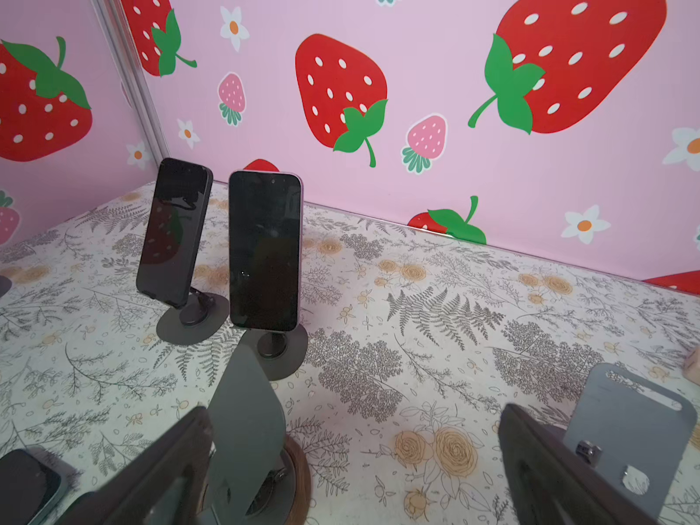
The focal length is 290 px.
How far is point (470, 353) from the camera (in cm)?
35.0
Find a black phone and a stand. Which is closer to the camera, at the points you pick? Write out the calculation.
Black phone: pixel (183, 181), depth ~ 32.2 cm
Stand: pixel (186, 325), depth ~ 37.1 cm
Depths: 32.2 < 37.1
Answer: black phone
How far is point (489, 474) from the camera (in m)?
0.26
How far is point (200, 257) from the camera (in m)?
0.48
